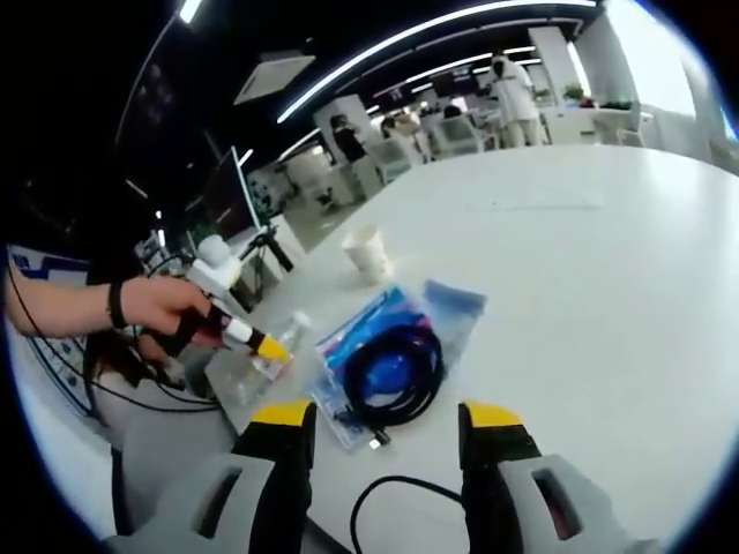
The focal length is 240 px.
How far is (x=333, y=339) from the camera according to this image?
0.31 m

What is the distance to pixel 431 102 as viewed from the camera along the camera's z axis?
2.53 metres

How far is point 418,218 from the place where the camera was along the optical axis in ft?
1.83

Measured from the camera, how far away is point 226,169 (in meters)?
0.50

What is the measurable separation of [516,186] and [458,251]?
0.29m

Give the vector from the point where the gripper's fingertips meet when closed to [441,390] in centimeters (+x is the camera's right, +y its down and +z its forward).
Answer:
(4.7, 4.4, 9.1)

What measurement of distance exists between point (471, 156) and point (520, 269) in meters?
0.82

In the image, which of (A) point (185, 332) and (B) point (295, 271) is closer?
(A) point (185, 332)

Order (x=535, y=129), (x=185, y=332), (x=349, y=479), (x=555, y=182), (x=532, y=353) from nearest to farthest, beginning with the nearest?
(x=349, y=479)
(x=532, y=353)
(x=185, y=332)
(x=555, y=182)
(x=535, y=129)

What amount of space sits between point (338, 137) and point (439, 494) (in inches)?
147.71

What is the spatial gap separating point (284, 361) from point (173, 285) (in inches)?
7.47

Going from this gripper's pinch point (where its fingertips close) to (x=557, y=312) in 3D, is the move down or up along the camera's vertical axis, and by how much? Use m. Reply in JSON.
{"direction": "up", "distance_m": 0.029}

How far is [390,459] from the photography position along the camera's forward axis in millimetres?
181

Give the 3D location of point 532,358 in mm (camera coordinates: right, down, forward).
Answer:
(146, 67, 196)

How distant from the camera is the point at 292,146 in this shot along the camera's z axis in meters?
3.96

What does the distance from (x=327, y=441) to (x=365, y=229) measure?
0.33 meters

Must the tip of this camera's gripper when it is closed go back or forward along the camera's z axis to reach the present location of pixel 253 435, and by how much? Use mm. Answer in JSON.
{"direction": "back", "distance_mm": 57}

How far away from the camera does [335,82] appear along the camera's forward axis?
3.17 meters

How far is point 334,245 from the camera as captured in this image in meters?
0.66

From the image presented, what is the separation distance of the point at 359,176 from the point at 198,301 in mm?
3467

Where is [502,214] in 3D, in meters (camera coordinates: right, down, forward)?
(0.237, -0.145, 0.419)

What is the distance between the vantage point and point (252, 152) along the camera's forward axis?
3760 millimetres

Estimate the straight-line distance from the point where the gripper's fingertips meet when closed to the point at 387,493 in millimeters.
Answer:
123

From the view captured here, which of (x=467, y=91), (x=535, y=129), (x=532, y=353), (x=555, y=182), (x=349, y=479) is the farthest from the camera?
(x=467, y=91)

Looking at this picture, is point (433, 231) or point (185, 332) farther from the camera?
point (433, 231)

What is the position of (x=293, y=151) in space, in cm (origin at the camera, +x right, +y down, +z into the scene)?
(-170.3, -267.0, 401.5)

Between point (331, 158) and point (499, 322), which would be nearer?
point (499, 322)
